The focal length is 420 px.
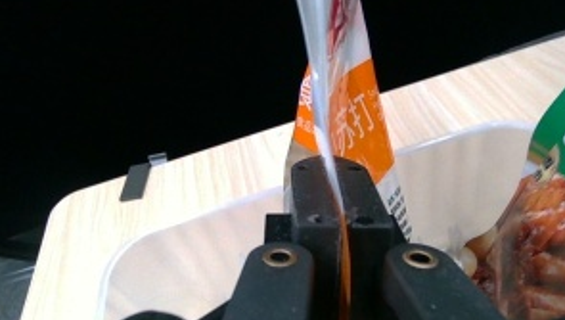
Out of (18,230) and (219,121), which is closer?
(219,121)

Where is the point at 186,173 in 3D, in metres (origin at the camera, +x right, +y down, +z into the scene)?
(-0.090, 0.012, 0.391)

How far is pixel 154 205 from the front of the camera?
0.369 m

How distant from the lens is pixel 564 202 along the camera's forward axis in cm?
17.7

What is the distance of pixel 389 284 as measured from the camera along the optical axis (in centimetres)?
6.9

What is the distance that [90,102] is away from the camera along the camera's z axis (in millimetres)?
873

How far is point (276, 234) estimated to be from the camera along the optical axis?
0.293 ft

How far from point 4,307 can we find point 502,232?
1.351 metres

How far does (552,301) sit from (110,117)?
0.895 m

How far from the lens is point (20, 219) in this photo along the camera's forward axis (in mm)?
1063

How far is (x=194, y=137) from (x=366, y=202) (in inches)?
36.13

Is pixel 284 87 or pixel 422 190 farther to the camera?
pixel 284 87

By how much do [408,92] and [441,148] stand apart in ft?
0.613

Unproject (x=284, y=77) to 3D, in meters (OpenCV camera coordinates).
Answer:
(0.004, -0.179, 0.904)

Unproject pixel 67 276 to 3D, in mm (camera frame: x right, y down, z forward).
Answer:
(-173, 94, 334)

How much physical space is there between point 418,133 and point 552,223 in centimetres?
18.3

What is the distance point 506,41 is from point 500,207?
0.939 meters

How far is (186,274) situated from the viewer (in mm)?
244

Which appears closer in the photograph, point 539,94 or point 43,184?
point 539,94

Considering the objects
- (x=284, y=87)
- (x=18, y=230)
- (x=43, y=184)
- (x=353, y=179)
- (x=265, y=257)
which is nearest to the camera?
(x=265, y=257)

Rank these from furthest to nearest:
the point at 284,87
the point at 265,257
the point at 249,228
1. the point at 284,87
2. the point at 249,228
3. the point at 265,257

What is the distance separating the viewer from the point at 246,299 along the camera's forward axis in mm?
61

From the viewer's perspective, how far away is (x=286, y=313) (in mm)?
58
